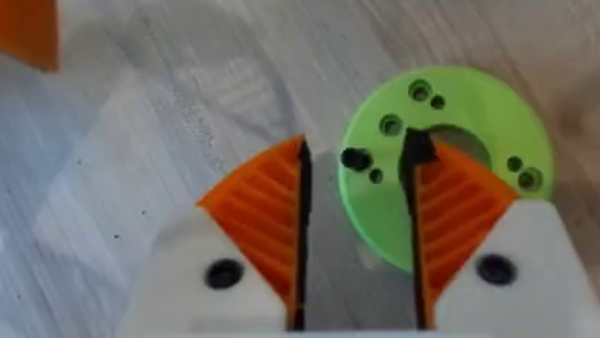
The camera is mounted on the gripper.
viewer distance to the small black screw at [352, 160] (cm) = 22.5
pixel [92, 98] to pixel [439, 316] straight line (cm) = 21.1
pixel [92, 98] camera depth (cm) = 27.5
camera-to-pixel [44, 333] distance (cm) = 26.9
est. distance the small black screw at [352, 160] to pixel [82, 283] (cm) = 14.8
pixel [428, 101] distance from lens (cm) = 22.3
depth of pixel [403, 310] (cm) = 23.7
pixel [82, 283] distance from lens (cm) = 26.8
